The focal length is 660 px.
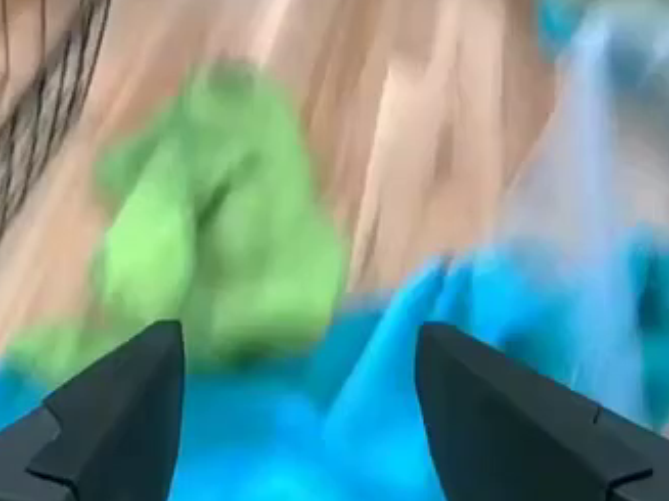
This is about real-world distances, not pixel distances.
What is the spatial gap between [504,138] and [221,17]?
23.1 cm

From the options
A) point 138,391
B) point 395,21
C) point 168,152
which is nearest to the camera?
point 138,391

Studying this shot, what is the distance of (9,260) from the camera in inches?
13.78

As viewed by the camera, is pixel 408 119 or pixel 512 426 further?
pixel 408 119

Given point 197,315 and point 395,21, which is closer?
point 197,315

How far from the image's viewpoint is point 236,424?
31.5 centimetres

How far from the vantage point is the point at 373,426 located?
327 mm

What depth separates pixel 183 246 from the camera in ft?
1.005

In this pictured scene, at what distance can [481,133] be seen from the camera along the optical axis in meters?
0.501

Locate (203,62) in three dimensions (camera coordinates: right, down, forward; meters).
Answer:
(-0.095, -0.136, 0.470)

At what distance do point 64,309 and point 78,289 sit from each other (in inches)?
0.72

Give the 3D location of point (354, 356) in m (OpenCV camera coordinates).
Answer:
(0.009, 0.055, 0.348)

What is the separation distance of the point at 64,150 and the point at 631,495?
39.9 cm

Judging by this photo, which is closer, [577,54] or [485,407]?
[485,407]

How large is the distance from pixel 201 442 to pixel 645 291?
0.746ft

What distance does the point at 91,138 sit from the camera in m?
0.409

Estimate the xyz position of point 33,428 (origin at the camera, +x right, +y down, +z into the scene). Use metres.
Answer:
(-0.031, 0.018, 0.065)

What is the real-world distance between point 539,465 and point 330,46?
47.5cm

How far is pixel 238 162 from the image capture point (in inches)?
15.38

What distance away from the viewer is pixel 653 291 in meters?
0.343

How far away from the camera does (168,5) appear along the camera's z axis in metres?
0.494

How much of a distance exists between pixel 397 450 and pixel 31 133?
0.943 feet

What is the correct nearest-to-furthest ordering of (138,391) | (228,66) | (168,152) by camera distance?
(138,391), (168,152), (228,66)
